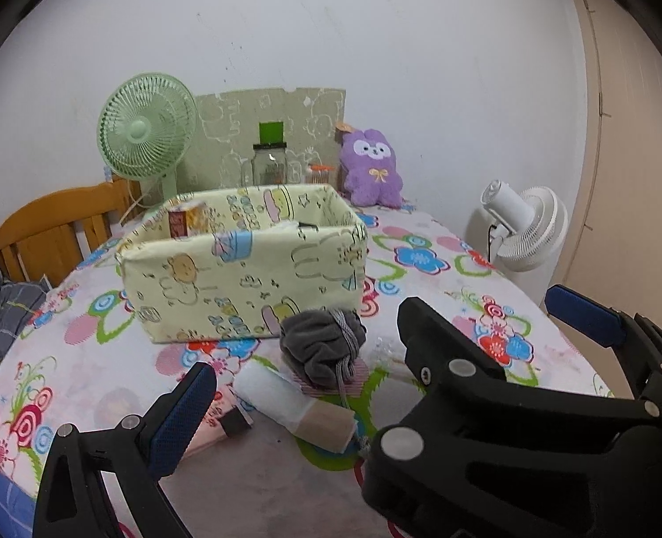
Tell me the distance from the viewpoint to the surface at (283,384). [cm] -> 16.8
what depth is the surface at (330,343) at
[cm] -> 18.0
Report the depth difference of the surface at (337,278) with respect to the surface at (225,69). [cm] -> -29.6
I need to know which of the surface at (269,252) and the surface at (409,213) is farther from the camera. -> surface at (409,213)
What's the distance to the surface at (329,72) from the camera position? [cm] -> 55.4
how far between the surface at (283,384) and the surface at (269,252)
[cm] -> 9.0
